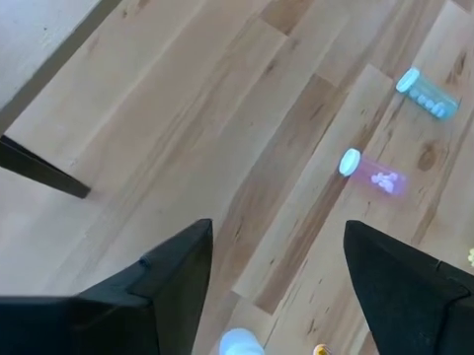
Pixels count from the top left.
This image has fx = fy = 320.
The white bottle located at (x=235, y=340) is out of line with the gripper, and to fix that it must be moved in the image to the right.
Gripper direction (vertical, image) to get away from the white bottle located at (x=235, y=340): up.
